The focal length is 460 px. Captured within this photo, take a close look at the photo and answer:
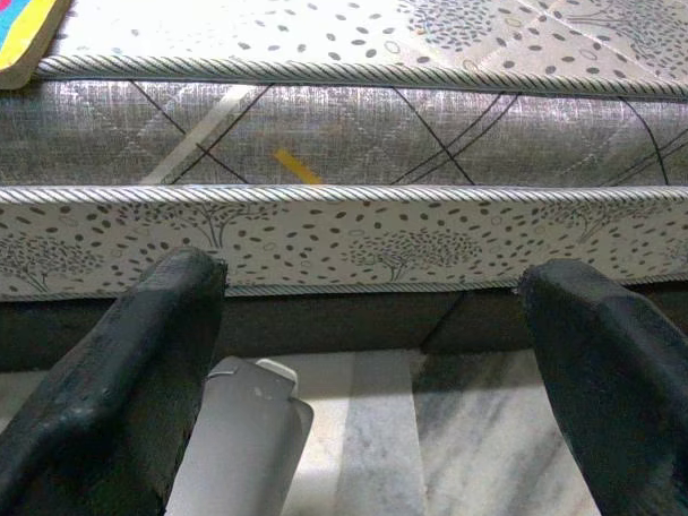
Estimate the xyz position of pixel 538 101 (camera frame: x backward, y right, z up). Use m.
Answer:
(-0.265, 0.112, 0.090)

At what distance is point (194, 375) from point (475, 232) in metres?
0.280

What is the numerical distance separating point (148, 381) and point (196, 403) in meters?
0.026

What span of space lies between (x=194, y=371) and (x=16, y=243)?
0.279 meters

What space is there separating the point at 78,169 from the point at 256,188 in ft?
0.313

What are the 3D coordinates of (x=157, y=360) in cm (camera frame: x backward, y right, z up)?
(-6.5, -2.6, -1.4)

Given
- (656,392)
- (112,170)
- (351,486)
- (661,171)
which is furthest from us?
(351,486)

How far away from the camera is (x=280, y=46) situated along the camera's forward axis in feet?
0.823

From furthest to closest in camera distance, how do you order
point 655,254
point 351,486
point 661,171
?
point 351,486 > point 655,254 > point 661,171

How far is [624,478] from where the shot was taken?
6.9 centimetres

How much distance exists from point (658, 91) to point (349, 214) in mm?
197

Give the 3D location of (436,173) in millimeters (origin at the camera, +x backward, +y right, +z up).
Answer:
(-279, 56, 51)

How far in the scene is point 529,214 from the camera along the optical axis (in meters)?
0.316

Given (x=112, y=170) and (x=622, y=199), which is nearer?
(x=112, y=170)

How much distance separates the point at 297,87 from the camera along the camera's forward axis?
0.793ft

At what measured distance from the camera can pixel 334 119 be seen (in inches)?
9.91

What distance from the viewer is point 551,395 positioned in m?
0.092

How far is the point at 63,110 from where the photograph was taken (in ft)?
0.750

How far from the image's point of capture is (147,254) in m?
0.317

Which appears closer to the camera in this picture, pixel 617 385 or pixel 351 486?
pixel 617 385

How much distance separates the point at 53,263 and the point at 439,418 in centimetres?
45.9

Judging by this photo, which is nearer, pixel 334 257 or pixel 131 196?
pixel 131 196

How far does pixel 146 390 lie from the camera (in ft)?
0.204
